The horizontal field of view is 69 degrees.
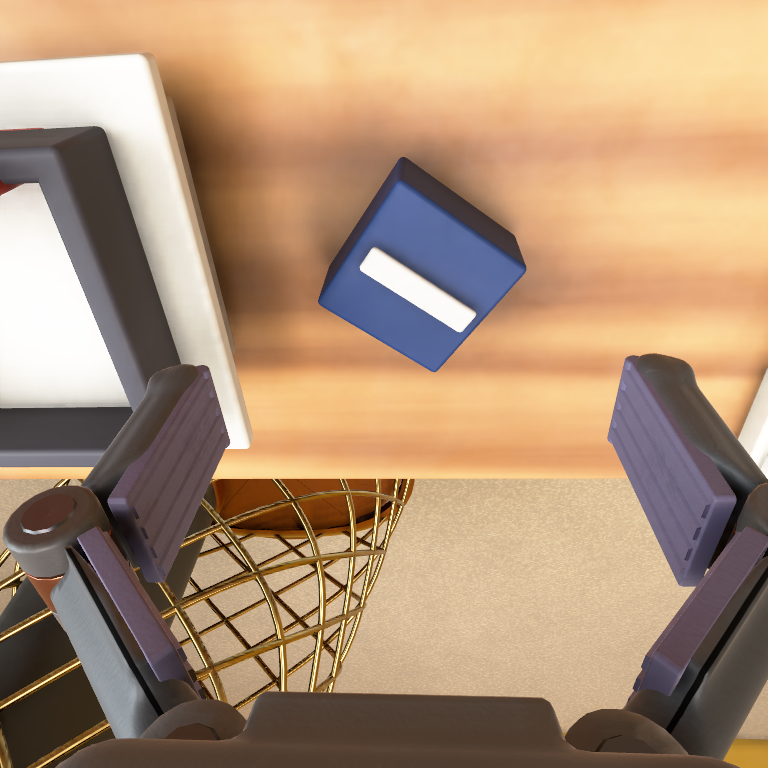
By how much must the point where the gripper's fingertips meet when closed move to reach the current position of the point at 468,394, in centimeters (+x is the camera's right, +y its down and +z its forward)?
(3.3, 0.1, 12.4)

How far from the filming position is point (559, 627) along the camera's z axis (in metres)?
1.72

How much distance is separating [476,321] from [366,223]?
0.05 m

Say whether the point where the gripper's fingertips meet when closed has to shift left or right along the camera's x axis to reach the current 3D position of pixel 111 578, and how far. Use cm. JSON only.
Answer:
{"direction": "left", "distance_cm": 4.8}

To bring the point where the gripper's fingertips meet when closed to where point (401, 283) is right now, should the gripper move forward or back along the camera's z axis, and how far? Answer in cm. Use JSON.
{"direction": "forward", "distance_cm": 5.3}

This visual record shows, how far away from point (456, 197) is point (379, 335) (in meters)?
0.06

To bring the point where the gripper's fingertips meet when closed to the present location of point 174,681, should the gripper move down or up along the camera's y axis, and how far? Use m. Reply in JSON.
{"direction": "down", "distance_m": 0.037}

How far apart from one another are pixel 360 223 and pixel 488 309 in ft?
0.18

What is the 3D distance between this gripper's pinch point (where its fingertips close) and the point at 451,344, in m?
0.08

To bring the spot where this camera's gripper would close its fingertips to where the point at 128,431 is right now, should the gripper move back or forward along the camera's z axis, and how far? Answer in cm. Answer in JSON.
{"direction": "back", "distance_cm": 2.3}

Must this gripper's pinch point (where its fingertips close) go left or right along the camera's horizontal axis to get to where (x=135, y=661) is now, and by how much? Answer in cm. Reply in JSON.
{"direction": "left", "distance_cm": 4.0}

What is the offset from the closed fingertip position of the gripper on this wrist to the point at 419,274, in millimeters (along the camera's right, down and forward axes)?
(5, -42, 55)

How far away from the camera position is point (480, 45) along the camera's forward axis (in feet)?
0.58

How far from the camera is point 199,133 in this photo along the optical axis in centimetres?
19.9

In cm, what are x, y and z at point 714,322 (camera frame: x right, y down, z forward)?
(13.8, -2.6, 23.1)

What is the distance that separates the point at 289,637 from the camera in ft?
2.09

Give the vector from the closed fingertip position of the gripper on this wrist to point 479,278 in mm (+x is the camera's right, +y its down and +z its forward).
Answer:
(26, -40, 55)

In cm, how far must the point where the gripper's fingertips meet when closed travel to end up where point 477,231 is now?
7.6

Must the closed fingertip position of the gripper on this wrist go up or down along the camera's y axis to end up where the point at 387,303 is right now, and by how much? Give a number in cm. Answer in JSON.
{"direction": "up", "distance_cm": 3.3}

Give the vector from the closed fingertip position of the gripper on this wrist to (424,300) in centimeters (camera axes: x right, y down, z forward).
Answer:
(0.7, -3.3, 5.7)
